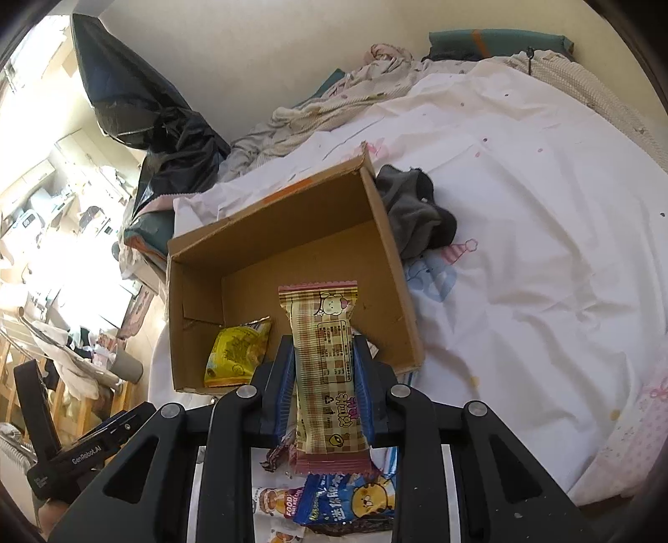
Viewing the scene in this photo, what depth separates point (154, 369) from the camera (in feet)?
1.358

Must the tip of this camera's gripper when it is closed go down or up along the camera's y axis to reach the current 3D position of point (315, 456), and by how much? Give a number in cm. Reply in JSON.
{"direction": "down", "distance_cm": 4.2}

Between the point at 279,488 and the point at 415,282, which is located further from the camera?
the point at 415,282

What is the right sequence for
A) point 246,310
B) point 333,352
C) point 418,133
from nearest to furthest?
point 333,352 → point 246,310 → point 418,133

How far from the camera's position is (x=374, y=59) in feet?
3.299

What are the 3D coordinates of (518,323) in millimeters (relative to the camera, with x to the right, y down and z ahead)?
(193, 45, 199)

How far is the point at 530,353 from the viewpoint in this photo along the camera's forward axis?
0.175 metres

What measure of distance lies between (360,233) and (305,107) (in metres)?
0.942

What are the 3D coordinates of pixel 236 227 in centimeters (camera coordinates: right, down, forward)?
(-9.9, -5.8, 27.7)

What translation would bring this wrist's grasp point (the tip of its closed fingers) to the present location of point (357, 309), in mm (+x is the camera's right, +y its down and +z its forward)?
(37, 0, 163)

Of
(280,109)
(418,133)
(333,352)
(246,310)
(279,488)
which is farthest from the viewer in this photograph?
(280,109)

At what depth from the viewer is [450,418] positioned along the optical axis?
0.066 meters

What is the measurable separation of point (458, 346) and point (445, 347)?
0.046 ft

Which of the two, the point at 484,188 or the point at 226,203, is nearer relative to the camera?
the point at 484,188

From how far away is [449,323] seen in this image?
24.4 centimetres

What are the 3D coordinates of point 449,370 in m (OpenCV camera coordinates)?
(0.121, 0.089, 0.216)

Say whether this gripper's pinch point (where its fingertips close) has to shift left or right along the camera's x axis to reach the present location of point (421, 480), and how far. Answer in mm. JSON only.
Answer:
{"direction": "right", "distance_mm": 21}

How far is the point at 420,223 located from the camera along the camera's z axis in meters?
0.287

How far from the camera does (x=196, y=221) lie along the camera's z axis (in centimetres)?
61.1

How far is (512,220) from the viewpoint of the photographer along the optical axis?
0.251m

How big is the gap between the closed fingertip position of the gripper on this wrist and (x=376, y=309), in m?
0.166

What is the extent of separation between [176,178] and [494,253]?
0.870 meters

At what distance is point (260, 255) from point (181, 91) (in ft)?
5.457

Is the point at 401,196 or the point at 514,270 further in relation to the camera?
the point at 401,196

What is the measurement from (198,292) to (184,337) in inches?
2.93

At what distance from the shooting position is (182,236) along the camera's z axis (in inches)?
13.74

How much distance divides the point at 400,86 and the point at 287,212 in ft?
2.639
